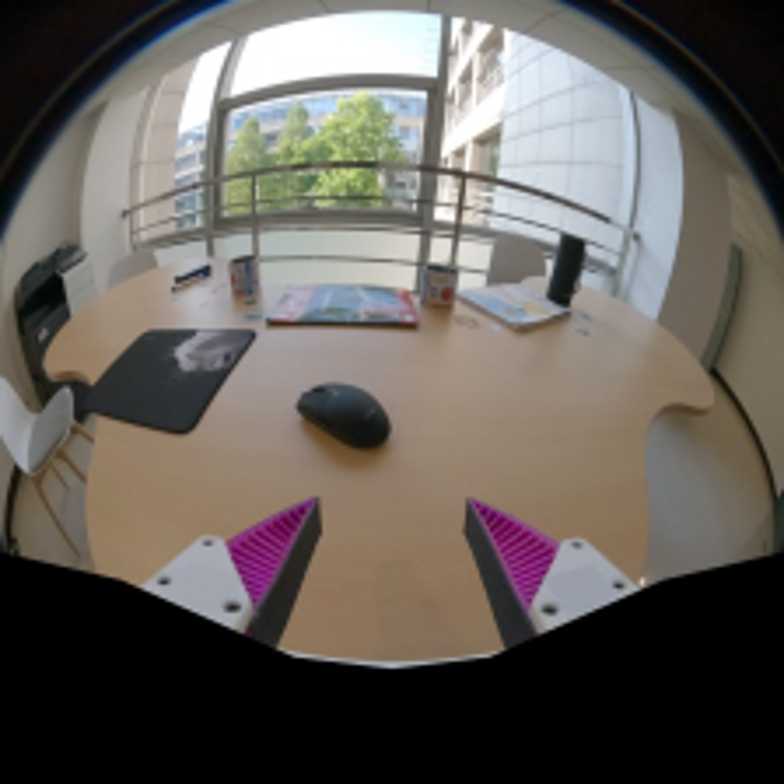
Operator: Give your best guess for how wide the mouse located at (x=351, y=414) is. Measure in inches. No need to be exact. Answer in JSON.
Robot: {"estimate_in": 2}
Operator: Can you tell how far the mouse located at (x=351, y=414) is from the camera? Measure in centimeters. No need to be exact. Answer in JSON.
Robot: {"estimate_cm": 31}
